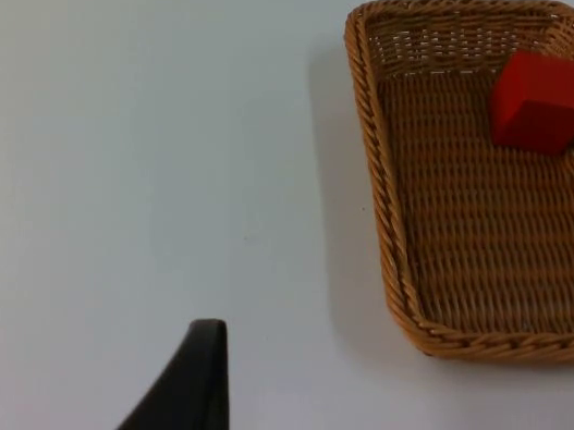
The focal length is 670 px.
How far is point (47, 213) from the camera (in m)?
0.472
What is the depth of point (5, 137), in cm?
51.6
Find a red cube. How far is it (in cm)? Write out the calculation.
Location: (539, 101)
Edge pixels: (531, 150), (550, 55)
Size in the image = √((550 − 531)² + (150 − 55)²) = 97 px
Actual size ≈ 6.8 cm
Distance from the camera = focal length × actual size / size in the image = 670 × 6.8 / 97 = 47.0 cm
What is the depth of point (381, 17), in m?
0.511
